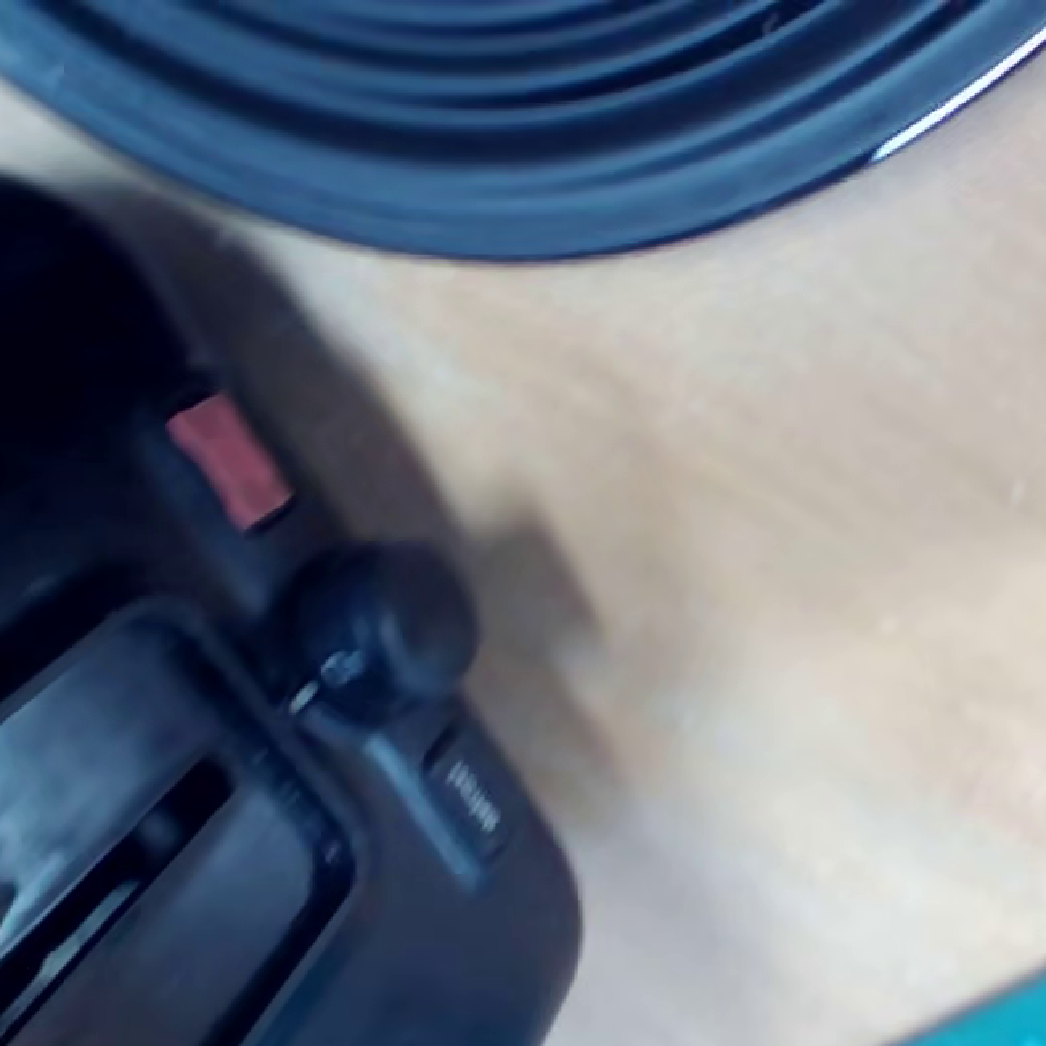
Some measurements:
Query: How do I get the red button near (227, 466) to the location of the round black knob near (375, 630)? Answer in camera directions: left/right, up/down, forward/back. In inches, please.
Result: 1.2 in to the right / 1.3 in down / 0.1 in back
Query: In the robot's view, is the round black knob near (375, 630) narrower than 0.8 in? Reply YES or NO.
Result: NO
